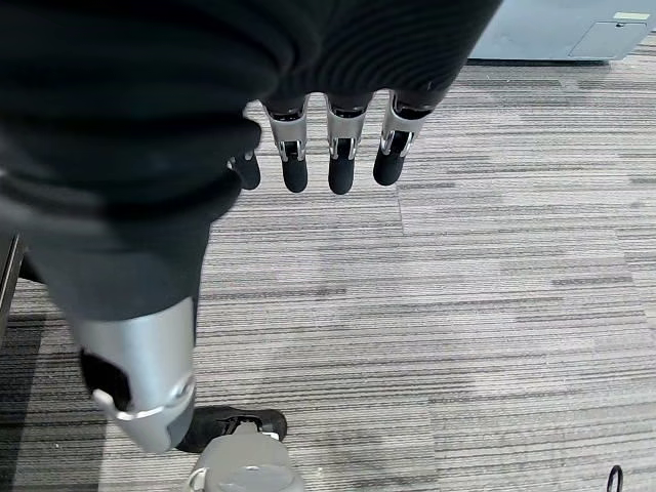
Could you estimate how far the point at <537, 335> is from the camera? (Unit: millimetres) It's about 595 millimetres away.
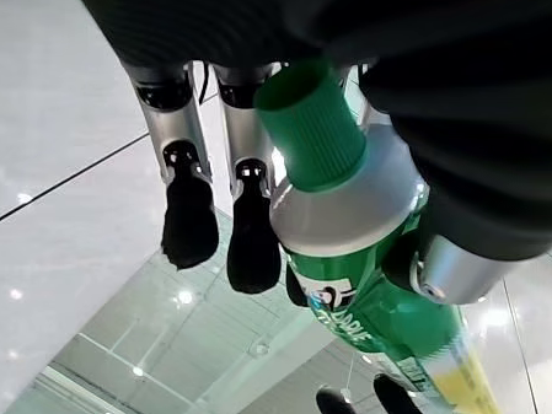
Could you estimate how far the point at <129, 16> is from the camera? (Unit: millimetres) It's about 68 millimetres away.
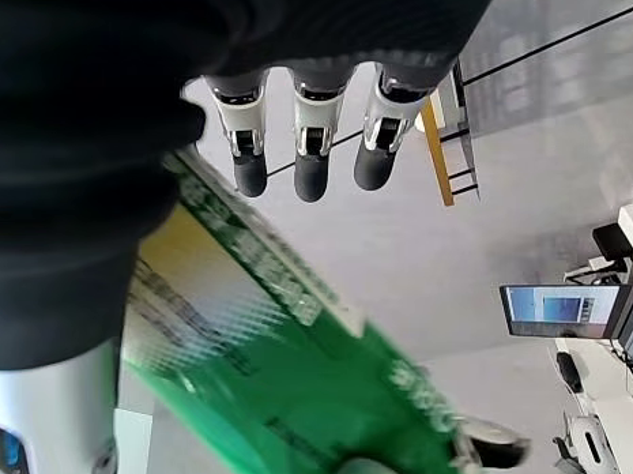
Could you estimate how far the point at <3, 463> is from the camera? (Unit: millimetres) It's about 75 millimetres away.
